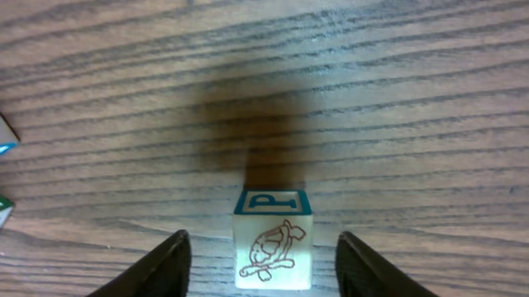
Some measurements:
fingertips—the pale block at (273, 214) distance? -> Something like 1.2 cm.
